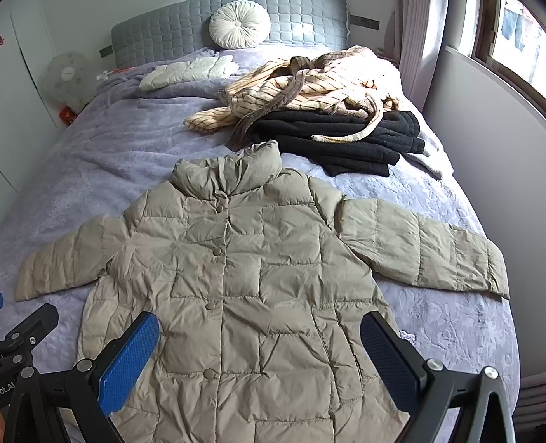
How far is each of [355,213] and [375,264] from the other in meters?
0.101

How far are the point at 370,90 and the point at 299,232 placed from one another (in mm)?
510

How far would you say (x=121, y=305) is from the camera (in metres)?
0.300

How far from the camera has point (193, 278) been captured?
1.081ft

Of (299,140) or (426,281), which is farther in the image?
(299,140)

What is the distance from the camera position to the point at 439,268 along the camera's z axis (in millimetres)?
356

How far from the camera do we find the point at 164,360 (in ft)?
0.829

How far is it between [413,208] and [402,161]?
0.588 ft

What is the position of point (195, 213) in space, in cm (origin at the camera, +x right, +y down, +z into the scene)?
(-14.2, -1.6, 42.4)

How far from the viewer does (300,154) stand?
58.0cm

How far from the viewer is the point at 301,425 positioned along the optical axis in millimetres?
199

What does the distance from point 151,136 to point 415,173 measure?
847 mm

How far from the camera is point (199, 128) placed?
690 millimetres

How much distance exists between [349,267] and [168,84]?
1163mm

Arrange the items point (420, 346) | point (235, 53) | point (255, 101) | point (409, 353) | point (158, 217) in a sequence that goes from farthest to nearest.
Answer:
point (235, 53) → point (255, 101) → point (158, 217) → point (420, 346) → point (409, 353)

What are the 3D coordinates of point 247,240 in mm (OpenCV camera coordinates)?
(-40, 30, 381)

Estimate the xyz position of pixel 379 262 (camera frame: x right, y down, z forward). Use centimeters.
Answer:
(17.2, 6.3, 35.5)

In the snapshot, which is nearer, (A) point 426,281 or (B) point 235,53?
(A) point 426,281

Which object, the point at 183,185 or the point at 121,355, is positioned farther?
the point at 183,185

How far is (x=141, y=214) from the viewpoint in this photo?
1.348 feet

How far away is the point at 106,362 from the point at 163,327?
9.58 inches

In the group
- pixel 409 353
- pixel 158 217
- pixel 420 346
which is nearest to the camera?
pixel 409 353

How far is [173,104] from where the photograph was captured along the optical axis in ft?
2.954
